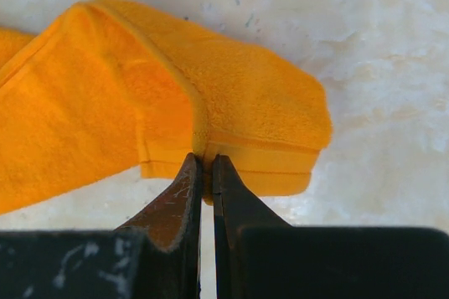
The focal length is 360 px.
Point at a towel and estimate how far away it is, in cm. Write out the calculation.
Location: (13, 115)
Endpoints: (77, 3), (98, 179)
Size in pixels = sqrt((98 - 77)^2 + (179 - 3)^2) = 177 px
Actual size: about 11.8 cm
Distance = focal length * actual size / size in pixels = 360 * 11.8 / 177 = 24.0 cm
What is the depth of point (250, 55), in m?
0.220
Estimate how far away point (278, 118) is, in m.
0.210
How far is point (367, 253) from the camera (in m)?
0.033
